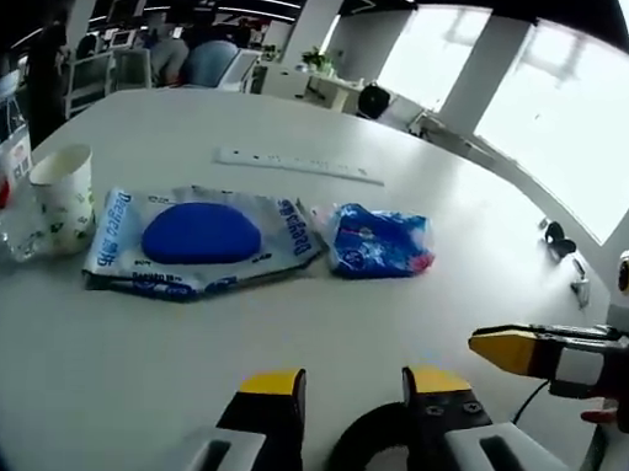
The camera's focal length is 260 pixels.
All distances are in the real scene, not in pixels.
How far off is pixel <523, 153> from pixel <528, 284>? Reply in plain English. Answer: It's about 2333 mm.
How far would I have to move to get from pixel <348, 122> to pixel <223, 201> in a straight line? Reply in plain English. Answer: The distance is about 687 mm.
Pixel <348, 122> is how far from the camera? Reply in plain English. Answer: Around 820 mm.
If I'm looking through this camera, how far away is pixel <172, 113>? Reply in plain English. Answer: 486 mm, roughly.
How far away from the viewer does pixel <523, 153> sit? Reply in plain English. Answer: That's 1825 mm.
